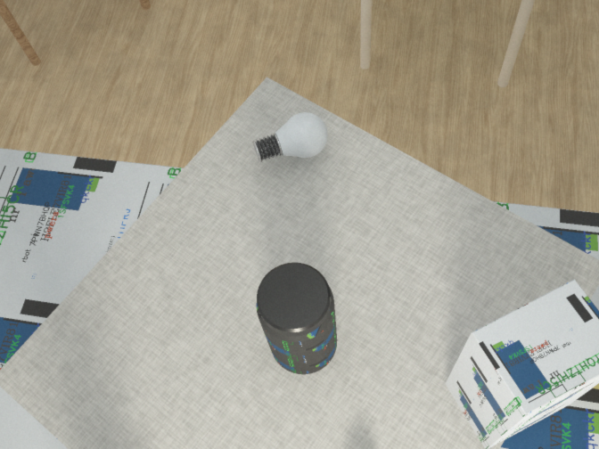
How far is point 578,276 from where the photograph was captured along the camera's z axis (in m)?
0.663

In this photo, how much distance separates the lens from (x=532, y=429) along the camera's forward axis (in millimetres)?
604

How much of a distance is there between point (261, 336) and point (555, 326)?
0.925ft

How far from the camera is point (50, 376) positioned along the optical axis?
65.5 centimetres

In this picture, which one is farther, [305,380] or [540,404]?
[305,380]

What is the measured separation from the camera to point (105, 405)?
25.12 inches

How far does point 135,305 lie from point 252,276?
0.403 ft

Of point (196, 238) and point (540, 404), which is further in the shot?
point (196, 238)

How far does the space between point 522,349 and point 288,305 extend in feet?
0.576

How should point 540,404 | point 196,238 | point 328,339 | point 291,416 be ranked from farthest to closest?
point 196,238
point 291,416
point 328,339
point 540,404

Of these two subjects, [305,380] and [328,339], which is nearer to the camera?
[328,339]

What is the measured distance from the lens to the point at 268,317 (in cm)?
53.0

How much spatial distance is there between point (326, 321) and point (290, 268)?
51 mm

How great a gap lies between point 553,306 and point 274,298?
207 millimetres

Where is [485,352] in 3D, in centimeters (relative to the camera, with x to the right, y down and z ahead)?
(13.1, 9.0, 47.9)

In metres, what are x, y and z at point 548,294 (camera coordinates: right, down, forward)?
(0.180, 0.051, 0.495)

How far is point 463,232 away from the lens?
2.272ft

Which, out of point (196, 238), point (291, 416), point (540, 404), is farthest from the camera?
point (196, 238)

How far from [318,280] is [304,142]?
0.700ft

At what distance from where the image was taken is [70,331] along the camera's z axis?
0.674m

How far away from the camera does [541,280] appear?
26.15 inches

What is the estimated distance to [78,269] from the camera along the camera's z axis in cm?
70.6

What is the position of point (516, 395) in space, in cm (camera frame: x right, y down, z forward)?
(14.8, 11.6, 46.5)
